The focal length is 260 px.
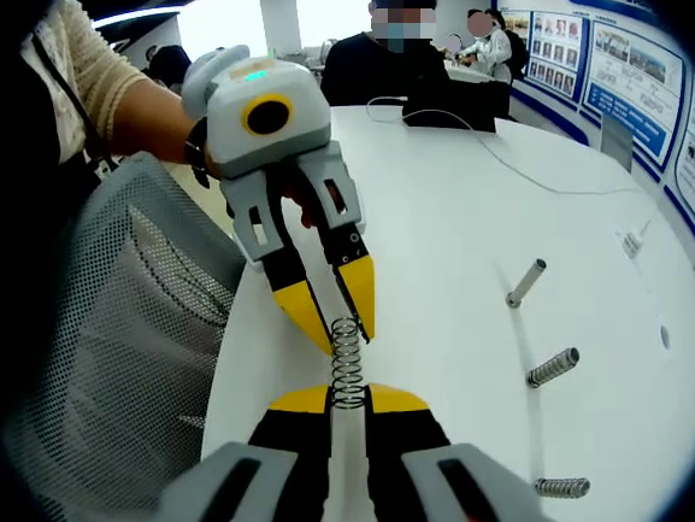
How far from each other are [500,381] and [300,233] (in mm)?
245

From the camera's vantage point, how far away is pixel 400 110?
562mm

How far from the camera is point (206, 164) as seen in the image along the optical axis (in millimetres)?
187

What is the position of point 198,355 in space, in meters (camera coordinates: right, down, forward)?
(-0.174, 0.108, 0.245)

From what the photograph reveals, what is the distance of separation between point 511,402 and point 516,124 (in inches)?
29.13

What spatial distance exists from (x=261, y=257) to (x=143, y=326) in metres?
0.15

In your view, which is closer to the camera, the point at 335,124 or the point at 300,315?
the point at 300,315

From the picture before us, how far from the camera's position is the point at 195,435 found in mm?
185

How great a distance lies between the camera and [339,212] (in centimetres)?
15.4

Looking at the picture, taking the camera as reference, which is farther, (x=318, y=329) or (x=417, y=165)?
(x=417, y=165)

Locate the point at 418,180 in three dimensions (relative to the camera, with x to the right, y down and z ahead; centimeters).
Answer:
(10.0, -11.4, 33.6)

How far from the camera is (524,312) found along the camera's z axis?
0.640ft

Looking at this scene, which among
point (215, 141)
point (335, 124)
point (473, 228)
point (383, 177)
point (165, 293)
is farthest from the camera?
point (335, 124)

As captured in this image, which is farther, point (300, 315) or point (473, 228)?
point (473, 228)

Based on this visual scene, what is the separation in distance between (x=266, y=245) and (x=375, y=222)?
0.16 m

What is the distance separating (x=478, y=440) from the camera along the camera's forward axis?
13.3 cm

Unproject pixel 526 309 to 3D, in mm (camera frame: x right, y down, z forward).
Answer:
(173, 46, 197)

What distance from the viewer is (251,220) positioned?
148mm

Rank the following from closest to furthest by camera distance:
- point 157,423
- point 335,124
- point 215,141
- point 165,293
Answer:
point 215,141 → point 157,423 → point 165,293 → point 335,124

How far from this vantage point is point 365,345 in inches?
7.54

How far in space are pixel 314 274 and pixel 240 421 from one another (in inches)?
5.85

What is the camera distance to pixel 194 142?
0.588 ft

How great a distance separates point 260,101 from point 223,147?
0.04m
